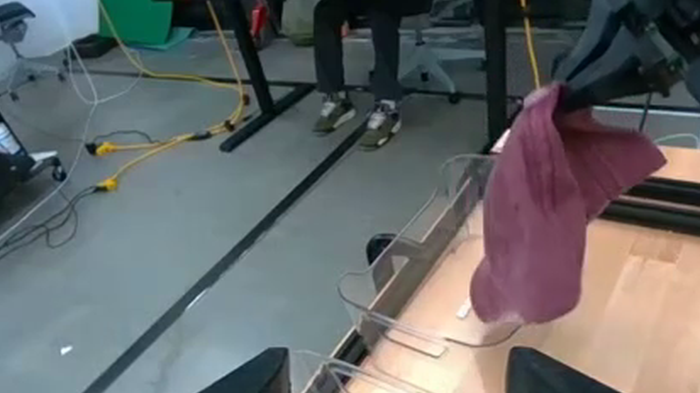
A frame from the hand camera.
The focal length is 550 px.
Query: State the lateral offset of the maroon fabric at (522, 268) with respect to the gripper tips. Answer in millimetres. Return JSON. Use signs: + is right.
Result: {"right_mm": 101}
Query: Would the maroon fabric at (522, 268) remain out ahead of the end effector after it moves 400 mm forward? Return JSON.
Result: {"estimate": false}
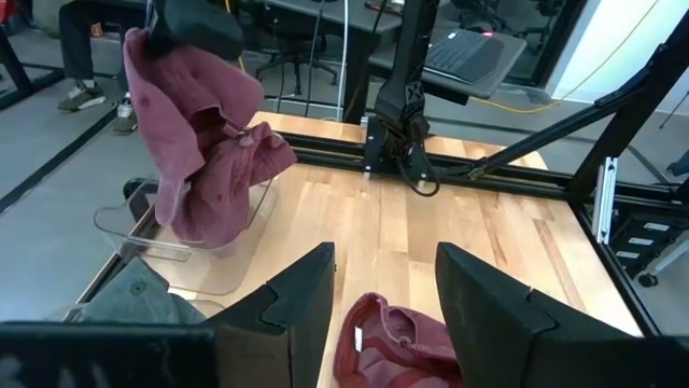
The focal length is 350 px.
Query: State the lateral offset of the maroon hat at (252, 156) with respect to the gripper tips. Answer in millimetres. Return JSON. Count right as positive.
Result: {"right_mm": -126}
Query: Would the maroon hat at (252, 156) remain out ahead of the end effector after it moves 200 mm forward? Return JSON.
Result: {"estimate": true}
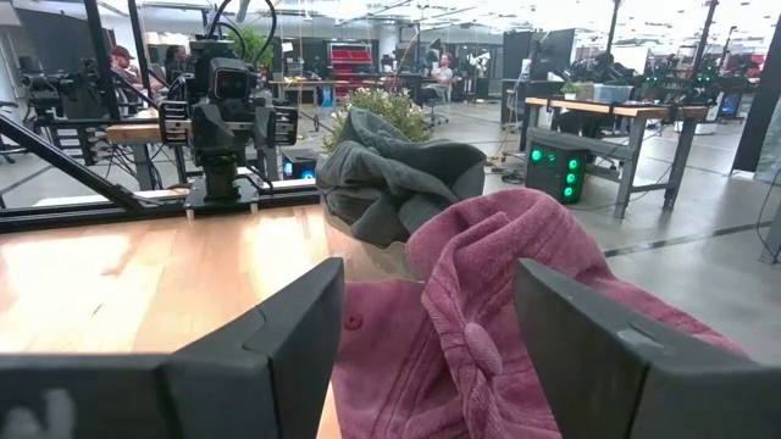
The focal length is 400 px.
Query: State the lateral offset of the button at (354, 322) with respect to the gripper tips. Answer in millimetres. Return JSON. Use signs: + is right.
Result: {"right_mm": -26}
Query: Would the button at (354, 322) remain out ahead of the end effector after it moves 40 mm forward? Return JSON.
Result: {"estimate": true}
